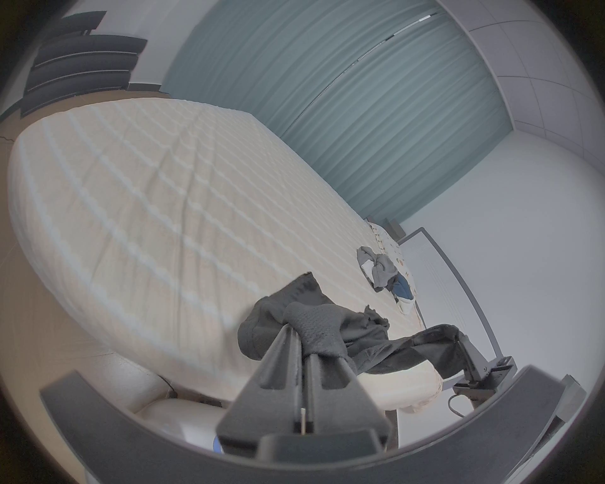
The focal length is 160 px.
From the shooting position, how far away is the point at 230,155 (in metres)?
0.484

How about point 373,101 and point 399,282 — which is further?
point 373,101

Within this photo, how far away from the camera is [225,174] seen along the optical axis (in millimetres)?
405

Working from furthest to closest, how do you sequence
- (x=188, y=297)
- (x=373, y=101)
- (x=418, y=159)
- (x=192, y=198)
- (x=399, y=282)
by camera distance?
(x=418, y=159), (x=373, y=101), (x=399, y=282), (x=192, y=198), (x=188, y=297)

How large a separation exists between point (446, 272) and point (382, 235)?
0.654 metres

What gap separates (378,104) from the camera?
114.8 centimetres

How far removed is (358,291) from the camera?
56.6 cm

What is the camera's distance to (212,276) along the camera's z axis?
0.767 ft

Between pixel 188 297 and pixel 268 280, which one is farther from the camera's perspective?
pixel 268 280

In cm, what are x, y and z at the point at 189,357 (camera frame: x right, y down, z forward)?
(-13.7, 14.1, 14.8)

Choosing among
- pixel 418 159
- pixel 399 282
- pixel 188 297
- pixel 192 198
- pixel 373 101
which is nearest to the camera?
pixel 188 297

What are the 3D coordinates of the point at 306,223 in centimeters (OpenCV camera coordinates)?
(1.6, -6.6, 57.7)

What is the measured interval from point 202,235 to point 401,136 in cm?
187.6

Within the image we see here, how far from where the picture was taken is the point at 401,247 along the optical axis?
1.616m

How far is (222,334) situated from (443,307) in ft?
4.734

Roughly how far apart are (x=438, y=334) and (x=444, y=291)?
1.284 meters

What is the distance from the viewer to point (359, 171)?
1.577 m

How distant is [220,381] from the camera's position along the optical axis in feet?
0.514

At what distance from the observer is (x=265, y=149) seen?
764 mm

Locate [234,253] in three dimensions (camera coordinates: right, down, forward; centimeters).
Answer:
(-12.4, 2.2, 29.1)

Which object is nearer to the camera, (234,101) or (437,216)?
(234,101)

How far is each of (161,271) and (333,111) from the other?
1.710 m

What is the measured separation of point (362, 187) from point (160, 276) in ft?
6.043
